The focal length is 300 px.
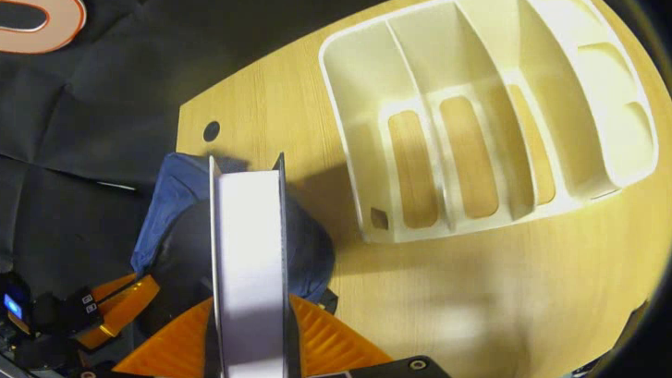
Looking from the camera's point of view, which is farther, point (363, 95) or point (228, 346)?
point (363, 95)

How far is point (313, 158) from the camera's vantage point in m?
0.49

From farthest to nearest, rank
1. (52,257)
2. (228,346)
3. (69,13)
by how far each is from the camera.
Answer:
(52,257), (69,13), (228,346)

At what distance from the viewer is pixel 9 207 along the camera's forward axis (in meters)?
0.39

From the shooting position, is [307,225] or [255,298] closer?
[255,298]

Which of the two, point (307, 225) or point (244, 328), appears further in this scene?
point (307, 225)

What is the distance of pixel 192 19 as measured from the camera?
0.37 meters

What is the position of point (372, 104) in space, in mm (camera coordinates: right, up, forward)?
(57, 132, 406)

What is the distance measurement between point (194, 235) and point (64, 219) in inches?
23.64

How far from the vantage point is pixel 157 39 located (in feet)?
1.28

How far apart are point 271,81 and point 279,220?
531 millimetres

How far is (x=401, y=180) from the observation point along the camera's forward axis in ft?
1.37

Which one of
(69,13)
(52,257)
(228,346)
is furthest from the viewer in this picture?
(52,257)

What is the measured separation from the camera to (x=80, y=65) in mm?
373

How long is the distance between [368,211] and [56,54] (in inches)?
24.77

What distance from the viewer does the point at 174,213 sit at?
473 mm

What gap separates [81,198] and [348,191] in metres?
0.72

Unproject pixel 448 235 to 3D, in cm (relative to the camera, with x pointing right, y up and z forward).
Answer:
(15.6, -6.9, 37.6)

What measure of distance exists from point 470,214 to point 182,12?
0.54m

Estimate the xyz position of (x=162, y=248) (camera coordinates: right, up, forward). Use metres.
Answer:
(-0.189, -0.079, 0.283)

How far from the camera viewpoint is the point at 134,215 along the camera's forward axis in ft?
2.43

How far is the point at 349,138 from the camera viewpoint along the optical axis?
0.31 metres

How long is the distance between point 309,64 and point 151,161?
0.59 m
